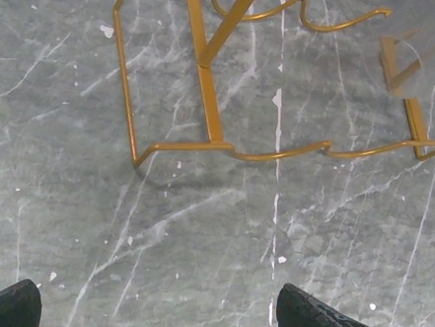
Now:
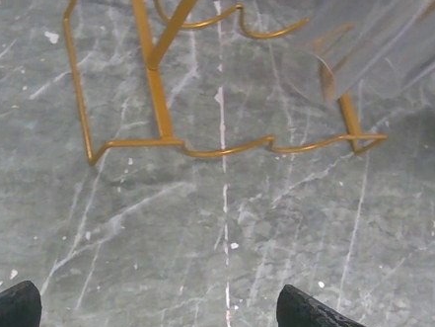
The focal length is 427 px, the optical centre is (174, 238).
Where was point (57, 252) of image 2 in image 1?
[98, 256]
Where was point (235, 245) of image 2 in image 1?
[282, 259]
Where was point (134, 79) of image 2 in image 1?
[189, 77]
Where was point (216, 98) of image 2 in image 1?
[274, 100]
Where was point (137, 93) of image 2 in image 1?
[191, 92]
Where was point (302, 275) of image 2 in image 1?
[352, 295]
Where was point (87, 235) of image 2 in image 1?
[129, 240]
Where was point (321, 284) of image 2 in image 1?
[372, 306]
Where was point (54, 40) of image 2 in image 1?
[109, 34]
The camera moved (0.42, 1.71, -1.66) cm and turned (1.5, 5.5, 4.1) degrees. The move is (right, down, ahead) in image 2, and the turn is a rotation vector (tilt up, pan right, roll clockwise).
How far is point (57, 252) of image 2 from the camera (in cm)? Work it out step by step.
Match in image 1: (98, 256)
Lens distortion: small
With the camera's turn undone = (98, 256) rotated by (-1.5, -5.5, -4.1) degrees = (57, 275)
Shift in y = 275 - 252 = 23 px
Pixels from centre = 275 - 238 = 37 px
Depth = (focal length * move down - pixels from centre * move ahead) / shift = (427 * 1.71 - 37 * (-1.66)) / 23 = (730.17 - (-61.42)) / 23 = 791.59 / 23 = 34.4 cm
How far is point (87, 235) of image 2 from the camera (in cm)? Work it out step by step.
Match in image 1: (129, 240)
Lens distortion: small
With the camera's turn undone = (129, 240) rotated by (-1.5, -5.5, -4.1) degrees = (88, 256)
Shift in y = 256 - 235 = 21 px
Pixels from centre = 256 - 238 = 18 px
Depth = (focal length * move down - pixels from centre * move ahead) / shift = (427 * 1.71 - 18 * (-1.66)) / 21 = (730.17 - (-29.88)) / 21 = 760.05 / 21 = 36.2 cm
